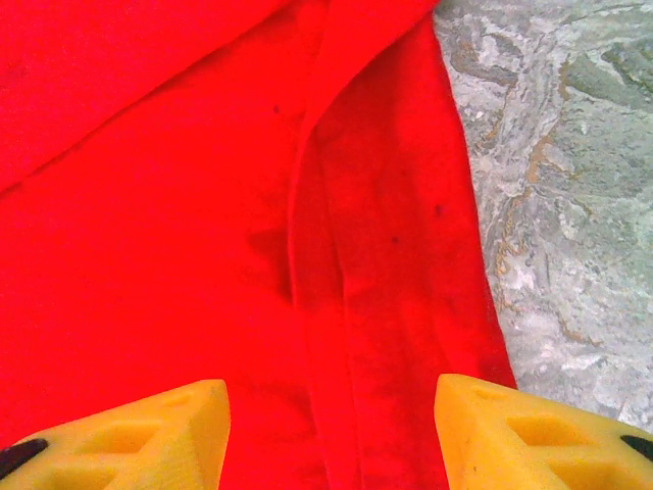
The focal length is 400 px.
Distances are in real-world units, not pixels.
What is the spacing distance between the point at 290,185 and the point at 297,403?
80mm

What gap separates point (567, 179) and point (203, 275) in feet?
0.451

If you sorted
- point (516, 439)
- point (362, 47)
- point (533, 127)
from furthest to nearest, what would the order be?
point (533, 127) > point (362, 47) > point (516, 439)

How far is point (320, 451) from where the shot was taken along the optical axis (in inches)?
5.74

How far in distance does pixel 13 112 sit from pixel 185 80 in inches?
2.60

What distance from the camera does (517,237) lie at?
145mm

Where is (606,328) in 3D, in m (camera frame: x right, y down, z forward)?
(0.102, 0.030, 0.145)

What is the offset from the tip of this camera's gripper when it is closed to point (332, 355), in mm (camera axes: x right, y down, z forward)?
(0, 5, 52)

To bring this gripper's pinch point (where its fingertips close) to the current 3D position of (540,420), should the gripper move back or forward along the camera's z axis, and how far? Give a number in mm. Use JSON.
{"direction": "back", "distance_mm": 22}

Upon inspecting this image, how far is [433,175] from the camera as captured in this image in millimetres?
135

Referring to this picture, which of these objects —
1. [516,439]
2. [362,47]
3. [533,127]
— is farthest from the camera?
[533,127]

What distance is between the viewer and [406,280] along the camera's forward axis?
0.142 m

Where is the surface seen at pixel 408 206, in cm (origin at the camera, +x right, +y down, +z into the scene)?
(2.8, -1.4, 13.9)

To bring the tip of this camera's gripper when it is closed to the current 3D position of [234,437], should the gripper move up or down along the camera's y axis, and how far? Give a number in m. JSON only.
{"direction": "down", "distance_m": 0.036}

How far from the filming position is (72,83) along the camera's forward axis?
0.478 feet

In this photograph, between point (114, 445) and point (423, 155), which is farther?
point (423, 155)

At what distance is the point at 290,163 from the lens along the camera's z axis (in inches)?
5.70

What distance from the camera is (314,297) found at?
0.144 m

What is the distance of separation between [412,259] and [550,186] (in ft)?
0.191

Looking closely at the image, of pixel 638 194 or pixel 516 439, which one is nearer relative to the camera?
pixel 516 439

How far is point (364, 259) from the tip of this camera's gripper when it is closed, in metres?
0.059

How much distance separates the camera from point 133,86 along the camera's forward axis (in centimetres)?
14.4

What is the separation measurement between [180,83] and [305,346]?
0.106m

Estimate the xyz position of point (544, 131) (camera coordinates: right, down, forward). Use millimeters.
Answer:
(79, -42, 144)

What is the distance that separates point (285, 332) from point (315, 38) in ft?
0.347

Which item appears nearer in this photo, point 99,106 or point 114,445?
point 114,445

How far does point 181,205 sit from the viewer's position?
145 mm
